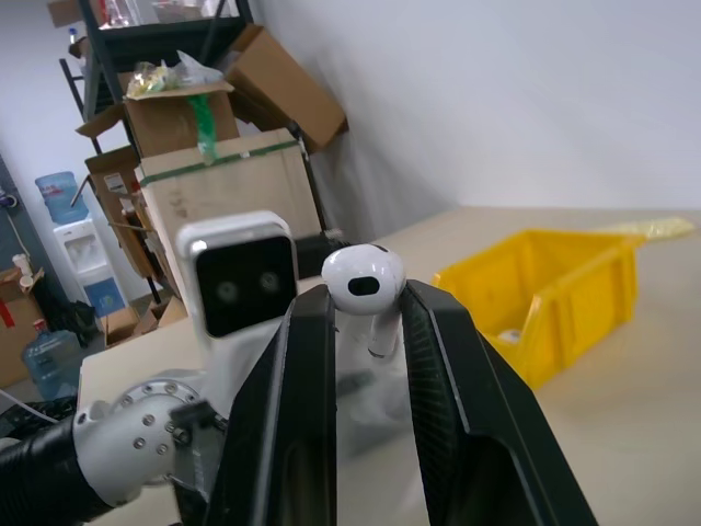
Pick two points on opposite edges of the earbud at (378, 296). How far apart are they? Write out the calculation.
Real size ~ 1.5 cm
Opposite edges: (344, 312), (405, 284)
Size in the image = sqrt((405 - 344)**2 + (312 - 284)**2) = 67 px
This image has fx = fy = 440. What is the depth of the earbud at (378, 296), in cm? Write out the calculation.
Distance from the camera = focal length * real size / size in the image = 440 * 1.5 / 67 = 9.9 cm
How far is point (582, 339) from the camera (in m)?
0.34
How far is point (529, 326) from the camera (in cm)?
30.2
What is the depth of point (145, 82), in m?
0.93
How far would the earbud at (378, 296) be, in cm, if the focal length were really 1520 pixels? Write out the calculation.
Distance from the camera = focal length * real size / size in the image = 1520 * 1.5 / 67 = 34.0 cm
